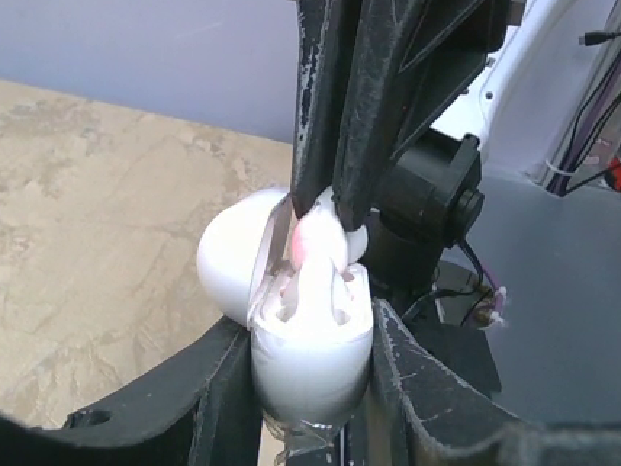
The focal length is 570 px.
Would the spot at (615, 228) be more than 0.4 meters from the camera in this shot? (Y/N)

Y.

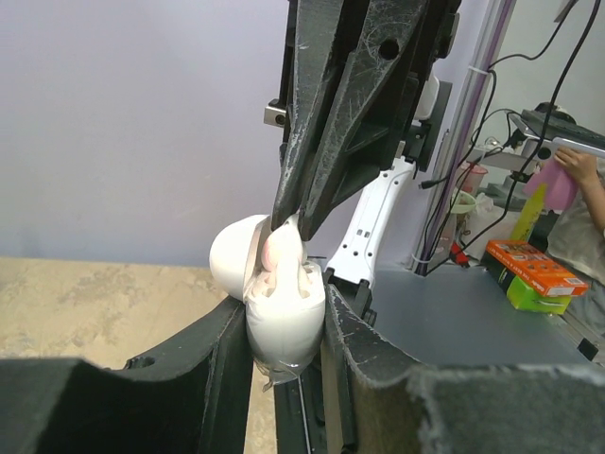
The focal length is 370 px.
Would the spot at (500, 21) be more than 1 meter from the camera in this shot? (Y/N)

N.

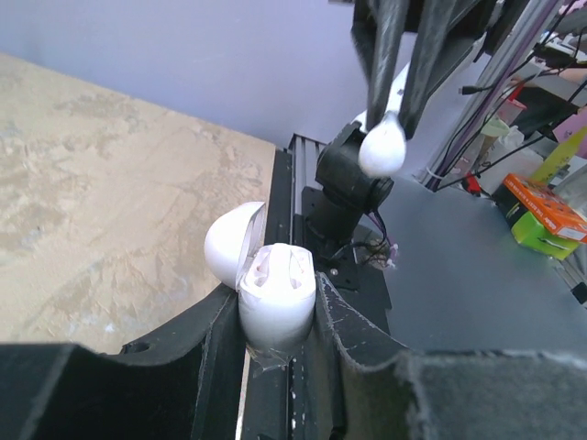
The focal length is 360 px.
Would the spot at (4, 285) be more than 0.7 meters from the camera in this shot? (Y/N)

N.

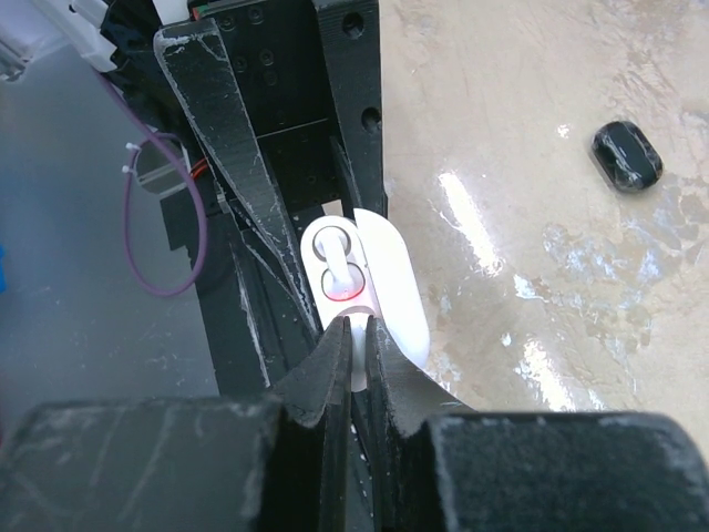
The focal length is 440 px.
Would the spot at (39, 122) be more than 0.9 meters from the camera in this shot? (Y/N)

N.

